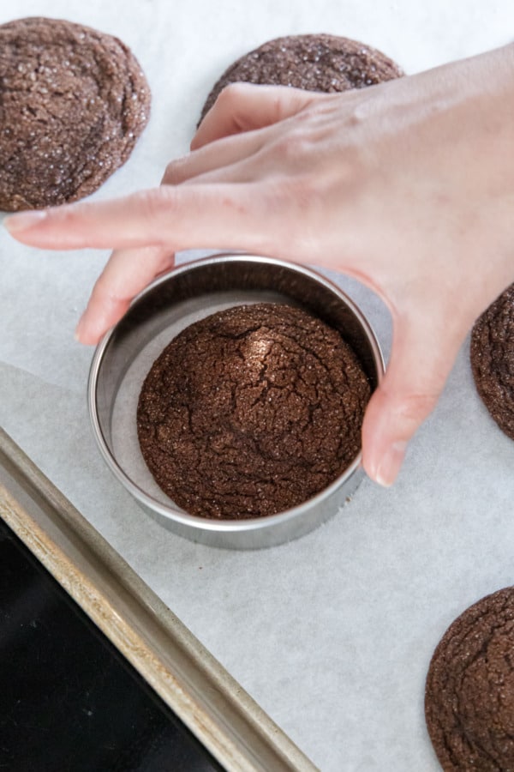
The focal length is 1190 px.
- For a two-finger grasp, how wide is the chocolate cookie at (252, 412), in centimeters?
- about 7.8 cm
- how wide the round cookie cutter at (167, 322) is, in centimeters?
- about 9.9 cm
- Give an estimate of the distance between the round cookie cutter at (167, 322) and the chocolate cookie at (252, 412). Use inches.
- about 2.2 in
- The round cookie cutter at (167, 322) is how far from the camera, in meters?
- about 0.429 m
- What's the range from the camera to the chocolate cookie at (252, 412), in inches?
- about 15.5 in
